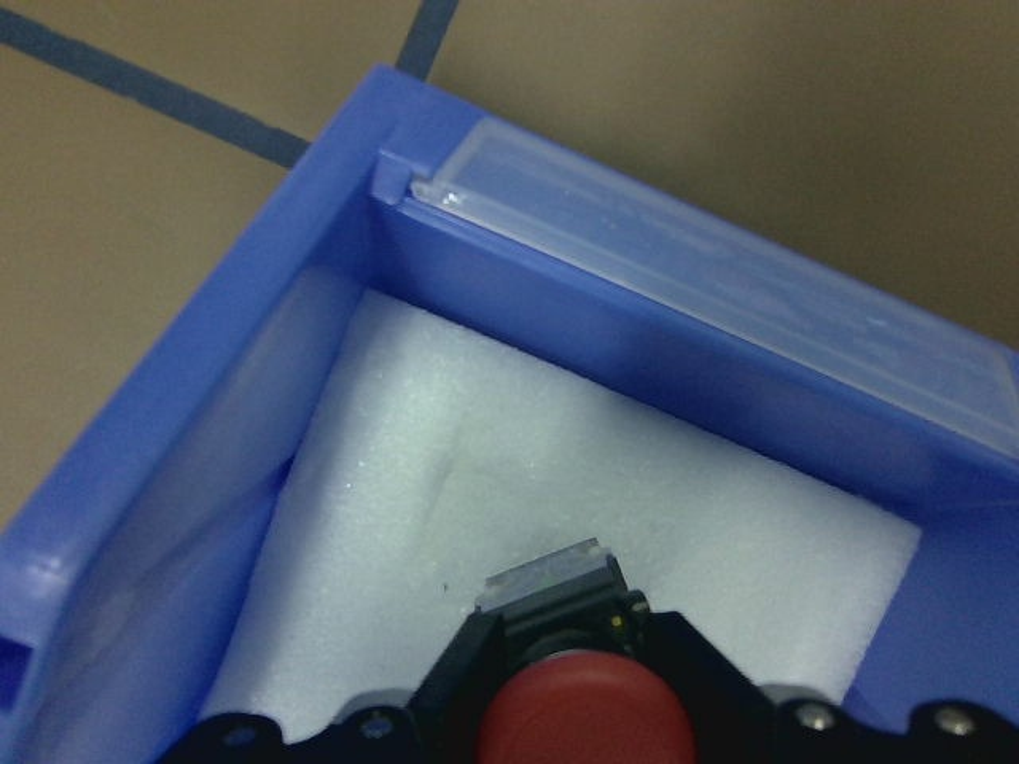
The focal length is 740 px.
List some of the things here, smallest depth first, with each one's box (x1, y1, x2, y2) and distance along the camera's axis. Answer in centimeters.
blue plastic bin: [0, 68, 1019, 764], 11.0 cm
white foam sheet: [204, 293, 919, 740], 20.2 cm

